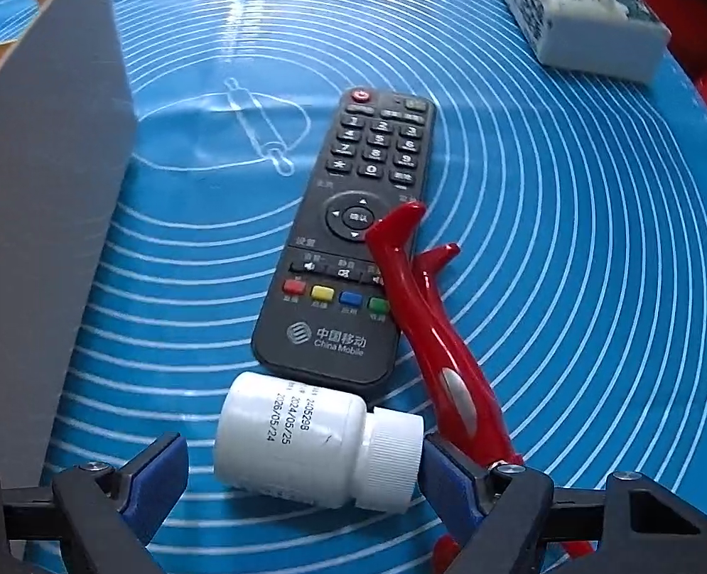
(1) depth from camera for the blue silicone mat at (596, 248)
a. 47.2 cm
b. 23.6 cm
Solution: b.
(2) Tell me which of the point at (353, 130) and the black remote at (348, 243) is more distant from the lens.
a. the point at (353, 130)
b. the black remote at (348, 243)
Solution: a.
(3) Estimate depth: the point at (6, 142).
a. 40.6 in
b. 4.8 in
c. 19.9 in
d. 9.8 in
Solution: b.
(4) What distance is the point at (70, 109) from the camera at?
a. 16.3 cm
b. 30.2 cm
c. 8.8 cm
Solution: a.
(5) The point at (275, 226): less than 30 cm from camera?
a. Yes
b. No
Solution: a.
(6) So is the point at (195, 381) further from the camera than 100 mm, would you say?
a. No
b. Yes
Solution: b.
